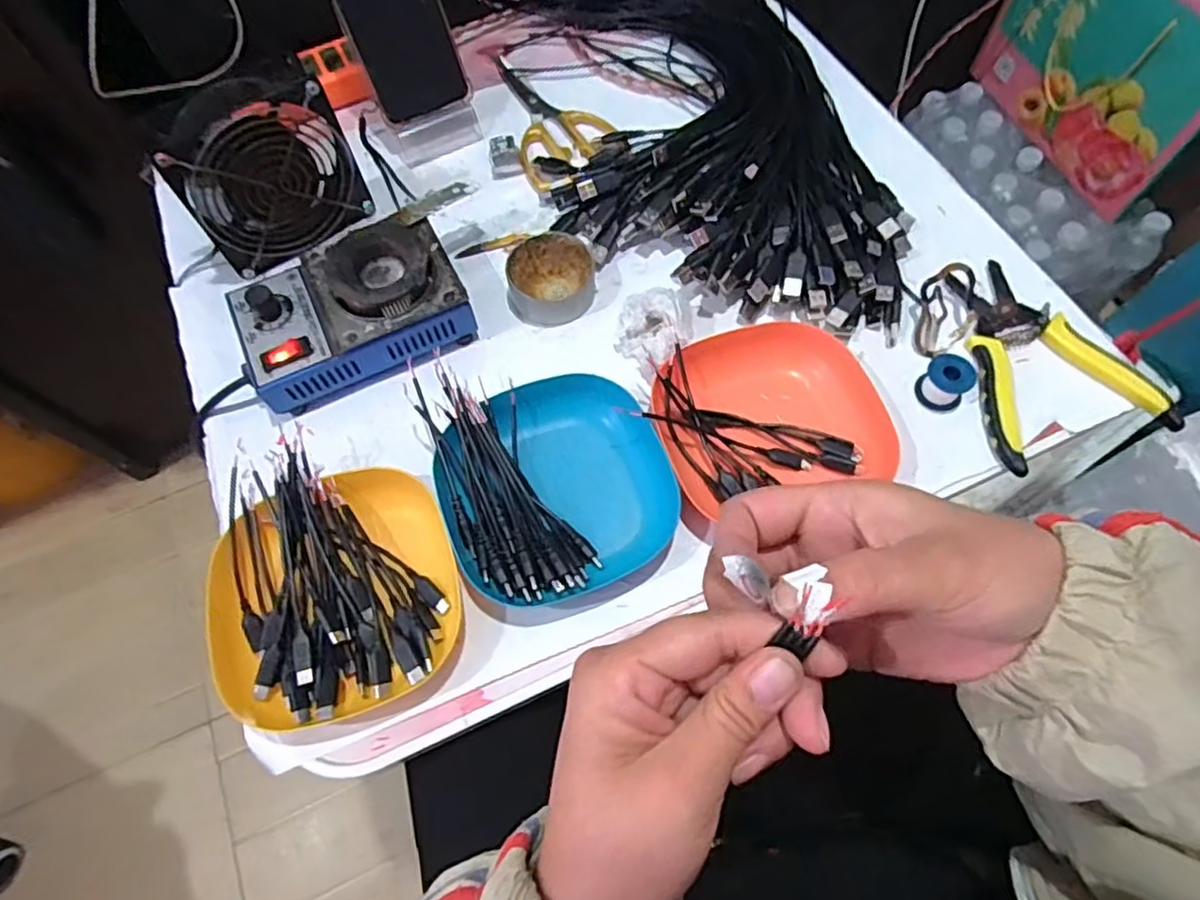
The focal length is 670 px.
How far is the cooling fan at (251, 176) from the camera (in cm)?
48.4
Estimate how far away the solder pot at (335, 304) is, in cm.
46.5
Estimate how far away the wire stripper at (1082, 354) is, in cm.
45.7
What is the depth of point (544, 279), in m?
0.48
